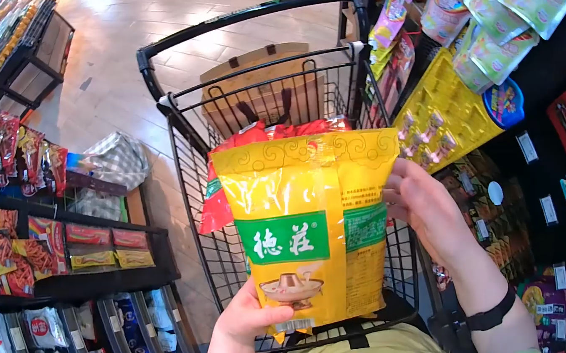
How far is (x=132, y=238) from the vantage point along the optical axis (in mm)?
1058

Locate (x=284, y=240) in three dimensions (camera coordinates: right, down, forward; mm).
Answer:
(2, 60, 237)

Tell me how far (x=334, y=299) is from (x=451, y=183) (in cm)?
94.4

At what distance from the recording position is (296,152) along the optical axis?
0.23 meters

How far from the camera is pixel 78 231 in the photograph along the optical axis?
728 mm

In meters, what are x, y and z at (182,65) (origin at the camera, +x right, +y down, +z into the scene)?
(-0.883, -1.021, 2.063)

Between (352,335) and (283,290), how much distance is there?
252 mm

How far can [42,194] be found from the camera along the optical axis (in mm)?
637

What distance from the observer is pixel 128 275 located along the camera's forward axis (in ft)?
3.47

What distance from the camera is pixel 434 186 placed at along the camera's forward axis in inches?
8.83

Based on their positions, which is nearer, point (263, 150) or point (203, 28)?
point (263, 150)

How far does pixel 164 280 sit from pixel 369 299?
1316 millimetres

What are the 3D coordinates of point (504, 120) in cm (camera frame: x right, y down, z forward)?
(46.8, -13.4, 38.8)

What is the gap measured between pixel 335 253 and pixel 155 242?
140.2 centimetres

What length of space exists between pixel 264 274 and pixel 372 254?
115 mm

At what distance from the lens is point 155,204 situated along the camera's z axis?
4.981ft

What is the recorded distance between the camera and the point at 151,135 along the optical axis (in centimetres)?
167.8

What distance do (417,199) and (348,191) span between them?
64mm

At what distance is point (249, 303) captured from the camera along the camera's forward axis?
0.922 feet
